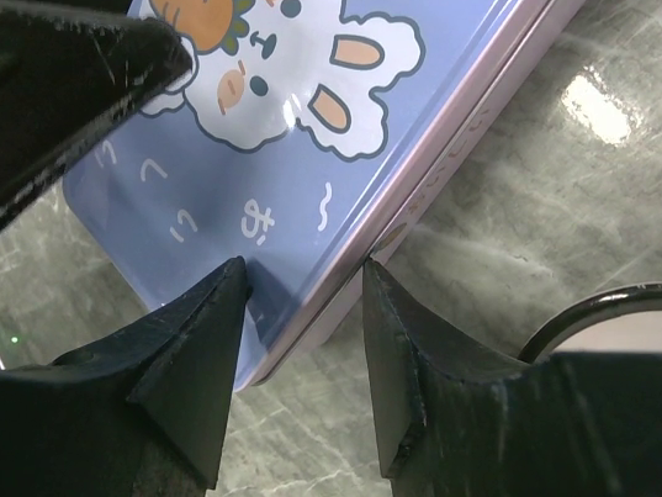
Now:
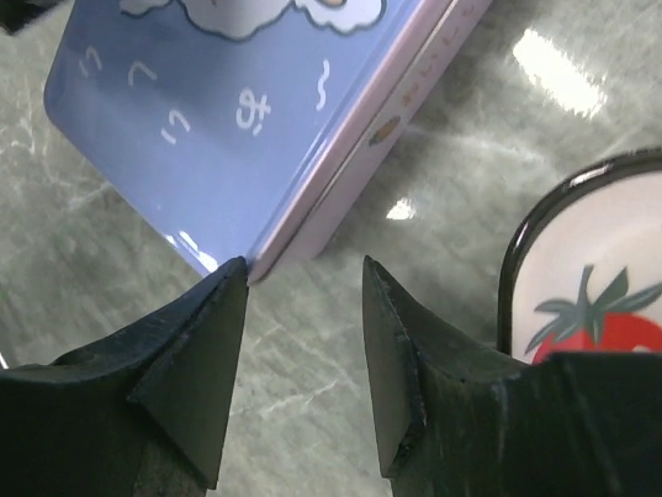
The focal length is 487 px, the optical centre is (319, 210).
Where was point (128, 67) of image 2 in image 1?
[141, 163]
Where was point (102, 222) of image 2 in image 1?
[118, 285]
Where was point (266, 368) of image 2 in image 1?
[271, 448]
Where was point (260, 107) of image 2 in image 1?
[264, 219]
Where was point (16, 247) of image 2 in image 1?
[37, 299]
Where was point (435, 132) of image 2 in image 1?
[443, 233]
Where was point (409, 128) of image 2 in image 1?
[417, 228]
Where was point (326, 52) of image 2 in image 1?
[329, 174]
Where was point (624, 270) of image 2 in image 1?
hidden
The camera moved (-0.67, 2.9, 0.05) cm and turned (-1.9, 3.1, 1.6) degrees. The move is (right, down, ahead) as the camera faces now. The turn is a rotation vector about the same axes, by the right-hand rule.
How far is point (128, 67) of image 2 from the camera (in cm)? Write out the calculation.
In image 1: (141, 163)
Lens distortion: small
Corrected for the turn = (141, 163) rotated by (1.9, -3.1, -1.6) degrees = (108, 151)
Disparity in y = 151 − 67 = 84 px
Pixels from centre = 151 − 210 = -59 px
Depth = (focal length × move down − pixels from centre × move ahead) ÷ disparity = (487 × 2.9 − (-59) × 0.05) ÷ 84 = (1412.3 − (-2.95)) ÷ 84 = 1415.25 ÷ 84 = 16.8 cm
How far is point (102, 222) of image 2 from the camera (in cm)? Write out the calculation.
In image 1: (118, 285)
Lens distortion: small
Corrected for the turn = (118, 285) rotated by (1.9, -3.1, -1.6) degrees = (90, 276)
Disparity in y = 276 − 222 = 54 px
Pixels from centre = 276 − 210 = 66 px
Depth = (focal length × move down − pixels from centre × move ahead) ÷ disparity = (487 × 2.9 − 66 × 0.05) ÷ 54 = (1412.3 − 3.3) ÷ 54 = 1409 ÷ 54 = 26.1 cm
